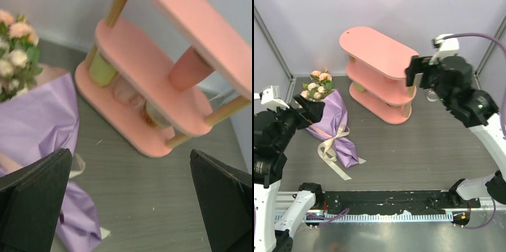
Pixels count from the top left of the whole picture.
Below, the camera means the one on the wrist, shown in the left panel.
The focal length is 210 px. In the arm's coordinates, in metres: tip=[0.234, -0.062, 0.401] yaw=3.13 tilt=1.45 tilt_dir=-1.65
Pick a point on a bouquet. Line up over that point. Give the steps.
Bouquet: at (30, 123)
Going straight down, the gripper lands at: (44, 220)
Offset right in the picture ≈ -0.078 m
Offset up in the picture ≈ 0.166 m
Picture right, in the arm's axes = (cos(yaw), sin(yaw)) = (cos(3.13), sin(3.13)) = (-1.000, 0.012)
Picture up, in the arm's axes = (-sin(yaw), cos(yaw)) = (-0.012, -1.000)
Move = offset right × picture right + offset up × picture up = -0.078 × (-1.000, 0.012) + 0.166 × (-0.012, -1.000) = (0.076, -0.167) m
Goal = tip + move = (0.234, -0.062) + (0.076, -0.167) = (0.310, -0.229) m
Length of the move = √(0.076² + (-0.167)²) = 0.183 m
Already lined up (within 0.02 m)? 0.183 ≥ 0.02, so no
